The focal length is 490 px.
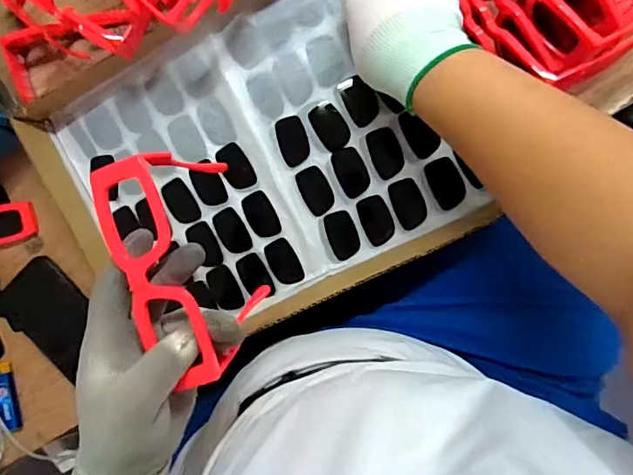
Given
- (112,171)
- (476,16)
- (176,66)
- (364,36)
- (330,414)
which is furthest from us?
(176,66)

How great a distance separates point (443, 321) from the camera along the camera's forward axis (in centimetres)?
51.6

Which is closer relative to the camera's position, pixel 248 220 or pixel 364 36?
pixel 364 36

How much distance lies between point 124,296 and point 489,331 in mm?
356

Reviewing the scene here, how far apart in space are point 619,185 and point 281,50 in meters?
0.322

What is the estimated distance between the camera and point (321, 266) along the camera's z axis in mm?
516

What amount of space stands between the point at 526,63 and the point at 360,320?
0.927 ft

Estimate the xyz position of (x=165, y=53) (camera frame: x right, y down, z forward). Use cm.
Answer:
(-15.8, -19.2, 49.5)

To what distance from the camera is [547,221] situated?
0.335 m

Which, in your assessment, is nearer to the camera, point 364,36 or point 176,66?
point 364,36

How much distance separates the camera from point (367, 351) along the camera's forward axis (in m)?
0.447

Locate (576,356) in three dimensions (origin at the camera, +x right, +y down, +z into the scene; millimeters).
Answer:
(232, 106, 475)

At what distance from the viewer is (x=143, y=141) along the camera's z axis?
0.506 metres

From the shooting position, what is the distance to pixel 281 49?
0.491m

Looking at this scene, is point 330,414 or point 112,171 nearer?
point 112,171

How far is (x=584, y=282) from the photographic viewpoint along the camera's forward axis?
1.088ft

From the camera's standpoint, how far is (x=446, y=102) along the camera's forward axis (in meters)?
0.359

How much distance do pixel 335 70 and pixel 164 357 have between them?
33.4 centimetres

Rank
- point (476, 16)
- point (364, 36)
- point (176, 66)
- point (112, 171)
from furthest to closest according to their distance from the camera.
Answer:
point (176, 66) → point (476, 16) → point (364, 36) → point (112, 171)

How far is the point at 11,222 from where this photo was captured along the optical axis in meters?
0.535

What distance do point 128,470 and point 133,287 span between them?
0.108 meters

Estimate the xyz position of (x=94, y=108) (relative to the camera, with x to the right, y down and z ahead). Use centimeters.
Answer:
(-24.1, -14.1, 50.8)

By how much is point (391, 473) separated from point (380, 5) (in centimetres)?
32.9
